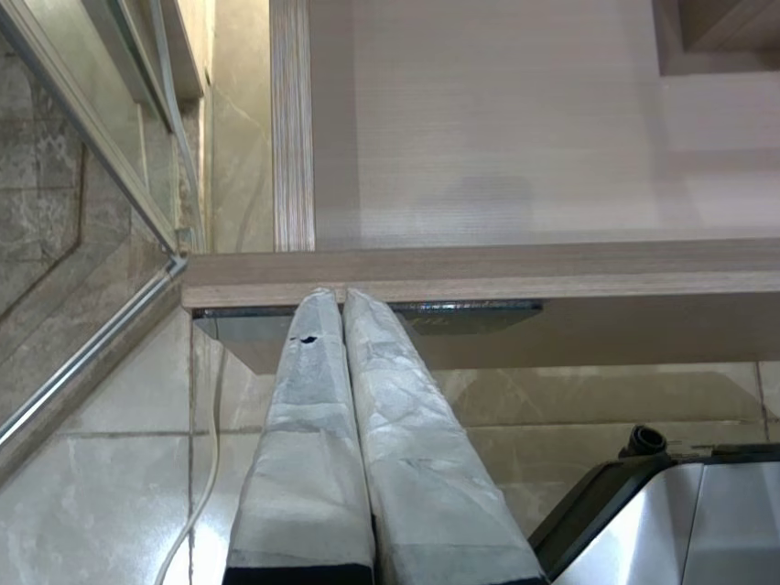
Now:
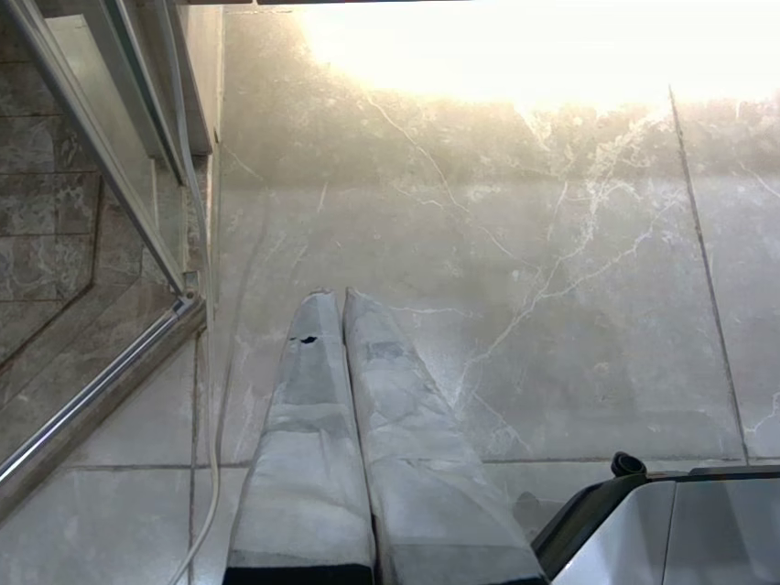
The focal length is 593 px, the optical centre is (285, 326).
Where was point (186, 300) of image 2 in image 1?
[179, 260]
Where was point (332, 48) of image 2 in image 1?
out of view
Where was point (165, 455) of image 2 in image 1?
[162, 421]
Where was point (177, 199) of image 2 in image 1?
[166, 148]
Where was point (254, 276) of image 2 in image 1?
[252, 231]
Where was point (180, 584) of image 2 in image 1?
[181, 551]
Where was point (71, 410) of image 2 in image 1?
[63, 377]
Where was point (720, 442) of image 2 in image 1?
[737, 404]
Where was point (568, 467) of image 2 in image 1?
[579, 430]
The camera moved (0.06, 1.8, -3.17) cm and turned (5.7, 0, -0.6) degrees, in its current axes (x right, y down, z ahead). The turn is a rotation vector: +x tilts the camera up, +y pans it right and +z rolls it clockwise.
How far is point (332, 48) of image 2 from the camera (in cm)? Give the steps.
In image 1: out of view, so can't triangulate
Depth by eye ≈ 71.1 cm
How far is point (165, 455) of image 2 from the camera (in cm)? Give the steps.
In image 1: (162, 421)
Lens distortion: small
With the camera's turn undone = (162, 421) rotated by (-5.7, 0, 0.6) degrees = (158, 481)
Disparity in y = 481 − 455 = 26 px
Pixels from centre = 481 − 326 = 155 px
Depth = (focal length × move down − pixels from centre × move ahead) ÷ disparity = (593 × 1.8 − 155 × (-3.17)) ÷ 26 = (1067.4 − (-491.35)) ÷ 26 = 1558.75 ÷ 26 = 60.0 cm
